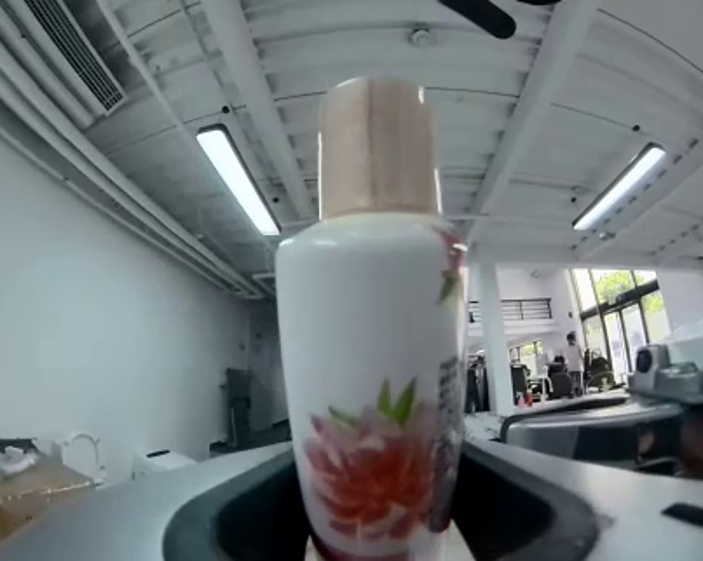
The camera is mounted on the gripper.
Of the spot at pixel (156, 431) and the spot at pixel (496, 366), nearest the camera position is the spot at pixel (156, 431).
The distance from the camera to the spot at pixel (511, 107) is 5.1 ft.
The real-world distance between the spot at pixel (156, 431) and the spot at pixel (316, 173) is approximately 9.8 ft.
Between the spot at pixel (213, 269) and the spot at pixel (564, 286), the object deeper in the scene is the spot at pixel (564, 286).
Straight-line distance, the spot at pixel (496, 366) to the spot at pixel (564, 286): 12.5 ft.
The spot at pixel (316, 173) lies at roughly 7.5 ft from the camera.
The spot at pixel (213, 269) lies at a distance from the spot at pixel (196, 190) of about 3.4 ft.
